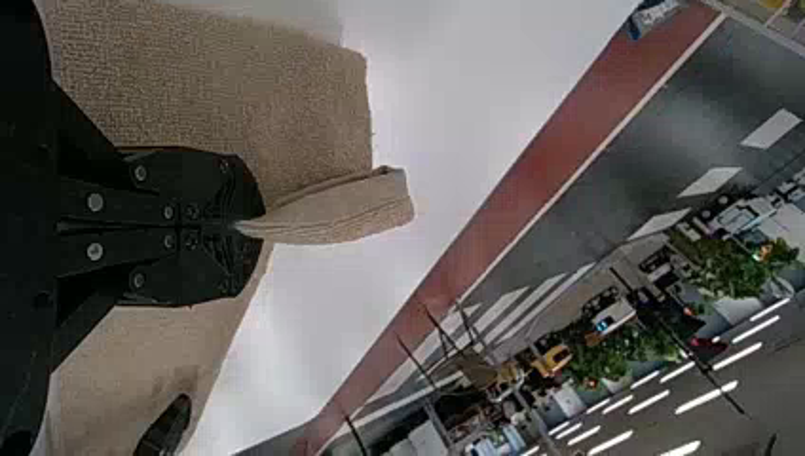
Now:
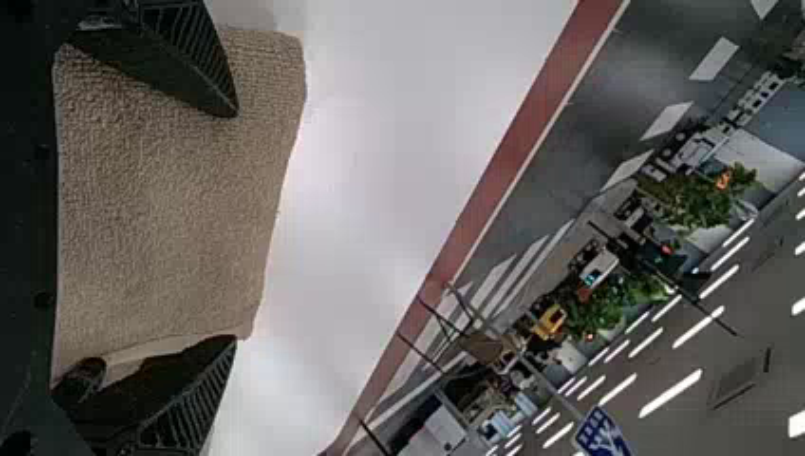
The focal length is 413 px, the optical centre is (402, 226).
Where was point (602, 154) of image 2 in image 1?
[635, 204]
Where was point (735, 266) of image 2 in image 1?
[758, 344]
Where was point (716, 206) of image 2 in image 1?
[749, 277]
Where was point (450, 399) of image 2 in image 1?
[439, 416]
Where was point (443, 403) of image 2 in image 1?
[430, 418]
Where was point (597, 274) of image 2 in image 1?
[610, 322]
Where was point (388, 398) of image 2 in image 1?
[377, 400]
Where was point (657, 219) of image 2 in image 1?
[685, 279]
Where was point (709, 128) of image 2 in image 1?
[756, 197]
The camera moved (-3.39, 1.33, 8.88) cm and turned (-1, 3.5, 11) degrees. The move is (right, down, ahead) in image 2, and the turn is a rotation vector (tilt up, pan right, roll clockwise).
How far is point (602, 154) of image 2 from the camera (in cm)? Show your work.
Same point in image 1: (635, 204)
Lens distortion: small
Corrected for the turn = (635, 204) rotated by (1, -3.5, -11) degrees = (595, 157)
Parallax in x = 595 − 602 = -7 px, too small to triangulate
Depth by eye ≈ 465.8 cm
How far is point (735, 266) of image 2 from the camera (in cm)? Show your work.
Same point in image 1: (758, 344)
Lens distortion: small
Corrected for the turn = (758, 344) rotated by (1, -3.5, -11) degrees = (729, 267)
Parallax in x = 729 − 735 = -6 px, too small to triangulate
Depth by eye ≈ 814.5 cm
